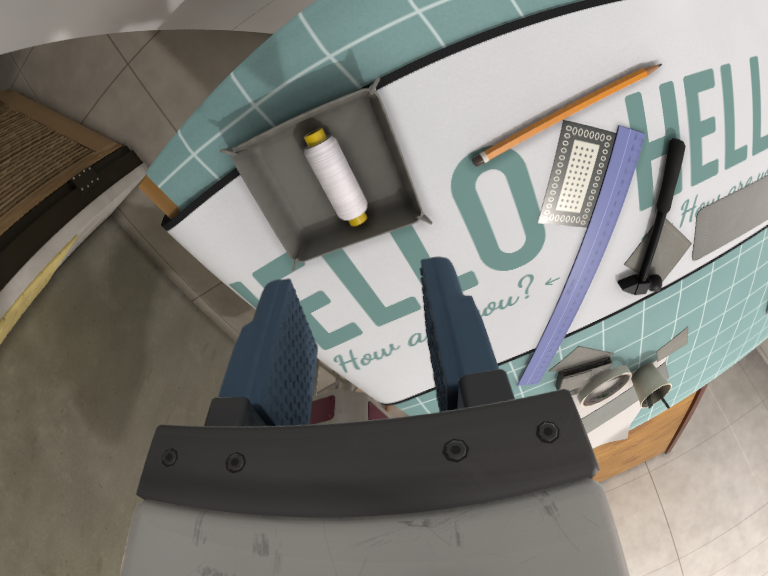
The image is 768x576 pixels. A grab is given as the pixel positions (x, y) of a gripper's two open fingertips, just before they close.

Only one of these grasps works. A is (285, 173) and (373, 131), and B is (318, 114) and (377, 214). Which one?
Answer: A

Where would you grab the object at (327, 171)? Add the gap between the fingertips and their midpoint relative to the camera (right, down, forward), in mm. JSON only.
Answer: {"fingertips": [[309, 185], [368, 159]], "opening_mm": 44, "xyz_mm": [-30, -76, 223]}

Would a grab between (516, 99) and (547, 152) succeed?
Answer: Yes

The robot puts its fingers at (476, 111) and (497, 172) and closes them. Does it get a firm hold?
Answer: No

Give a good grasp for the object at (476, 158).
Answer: [[561, 87], [576, 125]]

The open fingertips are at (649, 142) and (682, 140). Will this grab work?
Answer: No

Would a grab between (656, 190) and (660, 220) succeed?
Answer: No

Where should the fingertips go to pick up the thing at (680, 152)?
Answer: [[642, 218], [667, 221]]

